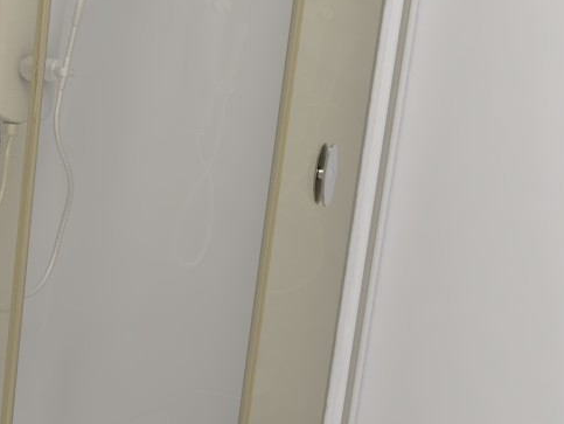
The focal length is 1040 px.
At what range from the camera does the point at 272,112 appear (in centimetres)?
228

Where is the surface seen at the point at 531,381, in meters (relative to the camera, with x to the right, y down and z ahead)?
(0.50, 0.34, 2.07)

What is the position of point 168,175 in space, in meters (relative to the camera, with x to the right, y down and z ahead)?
(-0.26, -0.08, 2.41)

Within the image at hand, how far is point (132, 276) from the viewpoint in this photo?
2.47 metres

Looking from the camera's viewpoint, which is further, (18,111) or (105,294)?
(105,294)

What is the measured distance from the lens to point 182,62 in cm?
238

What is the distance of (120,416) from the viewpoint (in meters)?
2.51

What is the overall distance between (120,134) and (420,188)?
75cm

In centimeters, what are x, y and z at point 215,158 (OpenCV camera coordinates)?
(-15, -12, 236)

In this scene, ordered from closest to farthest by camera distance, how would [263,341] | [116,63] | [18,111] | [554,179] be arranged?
[18,111] < [263,341] < [554,179] < [116,63]

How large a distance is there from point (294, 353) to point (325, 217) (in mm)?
248

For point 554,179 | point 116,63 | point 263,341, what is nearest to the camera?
point 263,341

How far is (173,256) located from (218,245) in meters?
0.13

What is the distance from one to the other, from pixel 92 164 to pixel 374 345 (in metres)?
0.82

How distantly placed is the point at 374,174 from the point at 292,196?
0.24 metres

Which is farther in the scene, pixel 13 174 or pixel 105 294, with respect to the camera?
pixel 105 294

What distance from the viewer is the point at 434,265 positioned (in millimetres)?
2148

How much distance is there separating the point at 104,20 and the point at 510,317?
117 cm

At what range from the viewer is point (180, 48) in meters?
2.38

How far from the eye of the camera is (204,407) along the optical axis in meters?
2.40

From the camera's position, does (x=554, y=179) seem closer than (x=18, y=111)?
No

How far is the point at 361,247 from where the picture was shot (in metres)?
1.96

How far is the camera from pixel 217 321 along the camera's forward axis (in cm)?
238
